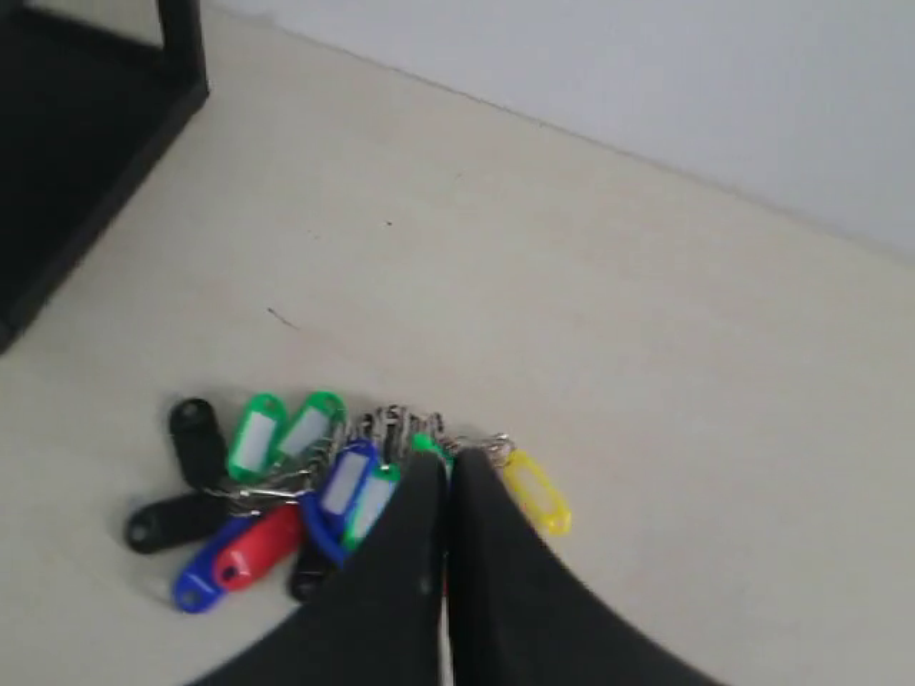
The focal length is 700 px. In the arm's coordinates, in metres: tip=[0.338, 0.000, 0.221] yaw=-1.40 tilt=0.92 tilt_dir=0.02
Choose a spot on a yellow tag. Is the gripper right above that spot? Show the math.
Yellow tag: at (536, 493)
Spot straight below the gripper: (337, 655)
Error right in the picture ≈ 0.100 m
Error up in the picture ≈ 0.082 m
Picture right, in the arm's axes = (cos(yaw), sin(yaw)) = (cos(-1.40), sin(-1.40)) = (0.170, -0.985)
Picture up, in the arm's axes = (-sin(yaw), cos(yaw)) = (0.985, 0.170)
Move = error right * picture right + error up * picture up = 0.100 * (0.170, -0.985) + 0.082 * (0.985, 0.170) = (0.098, -0.085) m
Goal = tip + move = (0.338, 0.000) + (0.098, -0.085) = (0.436, -0.085) m
Distance to move = sqrt(0.098^2 + (-0.085)^2) = 0.130 m
Lined up (within 0.02 m)? 0.130 >= 0.02, so no
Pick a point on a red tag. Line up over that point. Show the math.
Red tag: at (259, 546)
Spot straight below the gripper: (337, 655)
Error right in the picture ≈ -0.040 m
Error up in the picture ≈ 0.043 m
Picture right, in the arm's axes = (cos(yaw), sin(yaw)) = (cos(-1.40), sin(-1.40)) = (0.170, -0.985)
Picture up, in the arm's axes = (-sin(yaw), cos(yaw)) = (0.985, 0.170)
Move = error right * picture right + error up * picture up = -0.040 * (0.170, -0.985) + 0.043 * (0.985, 0.170) = (0.036, 0.047) m
Goal = tip + move = (0.338, 0.000) + (0.036, 0.047) = (0.374, 0.047) m
Distance to move = sqrt(0.036^2 + 0.047^2) = 0.059 m
Lined up already (within 0.02 m)? 0.059 >= 0.02, so no
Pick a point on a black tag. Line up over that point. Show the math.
Black tag: at (193, 426)
Spot straight below the gripper: (337, 655)
Error right in the picture ≈ -0.080 m
Error up in the picture ≈ 0.100 m
Picture right, in the arm's axes = (cos(yaw), sin(yaw)) = (cos(-1.40), sin(-1.40)) = (0.170, -0.985)
Picture up, in the arm's axes = (-sin(yaw), cos(yaw)) = (0.985, 0.170)
Move = error right * picture right + error up * picture up = -0.080 * (0.170, -0.985) + 0.100 * (0.985, 0.170) = (0.085, 0.096) m
Goal = tip + move = (0.338, 0.000) + (0.085, 0.096) = (0.423, 0.096) m
Distance to move = sqrt(0.085^2 + 0.096^2) = 0.128 m
Lined up already (within 0.02 m)? 0.128 >= 0.02, so no
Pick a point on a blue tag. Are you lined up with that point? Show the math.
Blue tag: at (345, 485)
Spot straight below the gripper: (337, 655)
Error right in the picture ≈ -0.005 m
Error up in the picture ≈ 0.072 m
Picture right, in the arm's axes = (cos(yaw), sin(yaw)) = (cos(-1.40), sin(-1.40)) = (0.170, -0.985)
Picture up, in the arm's axes = (-sin(yaw), cos(yaw)) = (0.985, 0.170)
Move = error right * picture right + error up * picture up = -0.005 * (0.170, -0.985) + 0.072 * (0.985, 0.170) = (0.070, 0.017) m
Goal = tip + move = (0.338, 0.000) + (0.070, 0.017) = (0.408, 0.017) m
Distance to move = sqrt(0.070^2 + 0.017^2) = 0.072 m
Lined up (within 0.02 m)? 0.072 >= 0.02, so no
